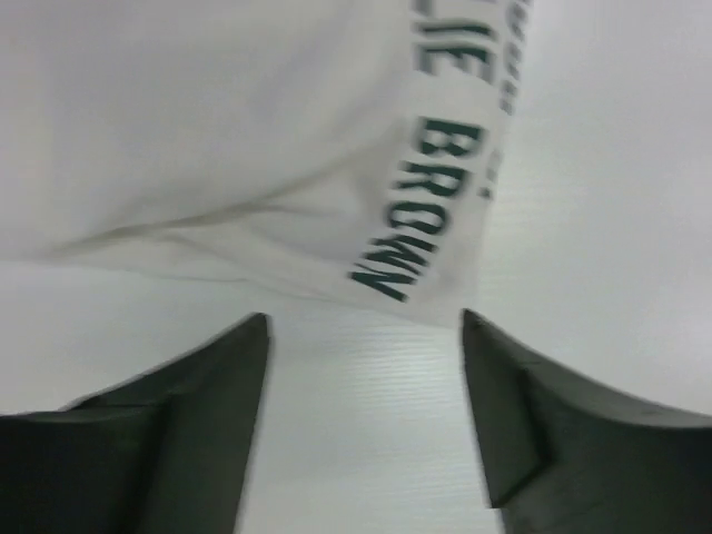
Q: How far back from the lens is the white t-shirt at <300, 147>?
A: 6.4 inches
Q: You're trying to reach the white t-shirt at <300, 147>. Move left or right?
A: left
